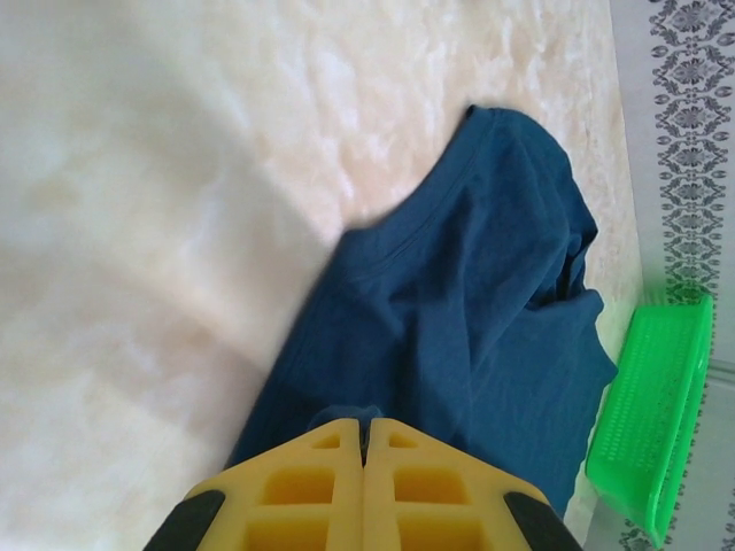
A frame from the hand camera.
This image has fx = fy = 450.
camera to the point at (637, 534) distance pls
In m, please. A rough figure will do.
0.78 metres
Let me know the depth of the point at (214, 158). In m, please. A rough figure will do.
0.18 metres
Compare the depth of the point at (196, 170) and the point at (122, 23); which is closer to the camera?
the point at (122, 23)
